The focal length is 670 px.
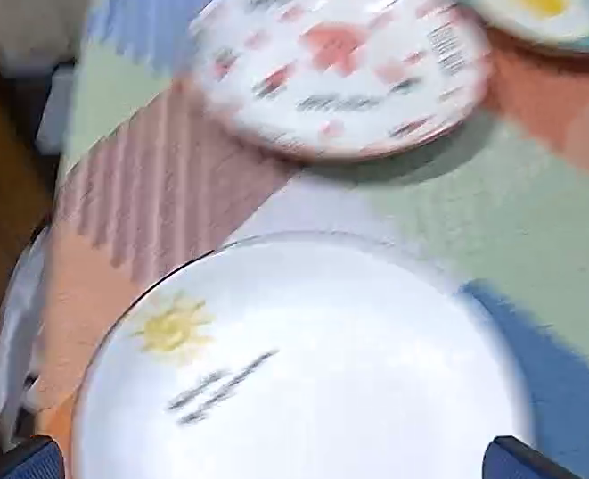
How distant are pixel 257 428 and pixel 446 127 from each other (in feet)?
0.702

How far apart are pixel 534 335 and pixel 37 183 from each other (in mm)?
567

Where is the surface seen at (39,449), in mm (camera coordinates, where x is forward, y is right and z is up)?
(124, -52, -42)

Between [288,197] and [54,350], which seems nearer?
[54,350]

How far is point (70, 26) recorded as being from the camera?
1.478 m

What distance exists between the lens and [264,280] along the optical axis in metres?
0.338

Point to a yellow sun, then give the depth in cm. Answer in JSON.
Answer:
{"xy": [173, 328], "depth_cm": 32.0}

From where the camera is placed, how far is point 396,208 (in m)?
0.391

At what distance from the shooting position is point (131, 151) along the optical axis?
0.418 m

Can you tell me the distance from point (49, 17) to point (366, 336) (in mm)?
1393

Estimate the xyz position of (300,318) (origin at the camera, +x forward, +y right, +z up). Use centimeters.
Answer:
(34.2, 0.3, -4.1)

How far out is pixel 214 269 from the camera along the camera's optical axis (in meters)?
0.331

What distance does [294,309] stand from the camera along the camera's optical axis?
342mm

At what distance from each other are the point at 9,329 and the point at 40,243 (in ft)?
0.399

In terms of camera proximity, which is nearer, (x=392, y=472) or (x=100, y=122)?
(x=392, y=472)

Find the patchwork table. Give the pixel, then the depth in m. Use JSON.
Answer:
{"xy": [553, 236], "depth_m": 0.380}

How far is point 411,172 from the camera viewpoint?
40.7 cm

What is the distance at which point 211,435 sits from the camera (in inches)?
11.98

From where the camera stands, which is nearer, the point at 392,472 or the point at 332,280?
the point at 392,472
